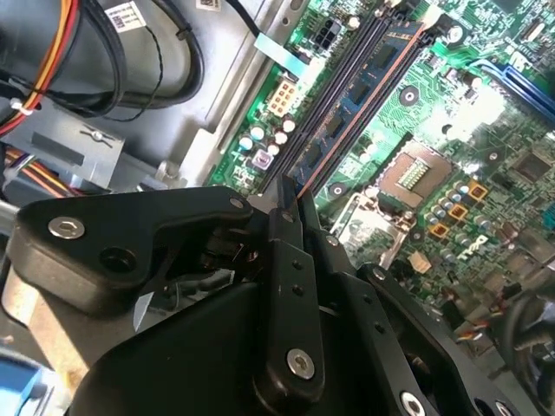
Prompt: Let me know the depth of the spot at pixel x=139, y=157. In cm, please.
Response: 24.0 cm

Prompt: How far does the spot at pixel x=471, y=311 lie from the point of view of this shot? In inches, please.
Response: 10.6 in

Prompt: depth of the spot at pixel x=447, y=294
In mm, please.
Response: 288 mm

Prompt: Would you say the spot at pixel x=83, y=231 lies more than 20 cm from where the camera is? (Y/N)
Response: N

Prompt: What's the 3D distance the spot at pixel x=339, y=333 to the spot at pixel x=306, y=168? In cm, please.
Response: 9.2 cm

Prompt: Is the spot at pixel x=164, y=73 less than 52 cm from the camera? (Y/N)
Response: Y

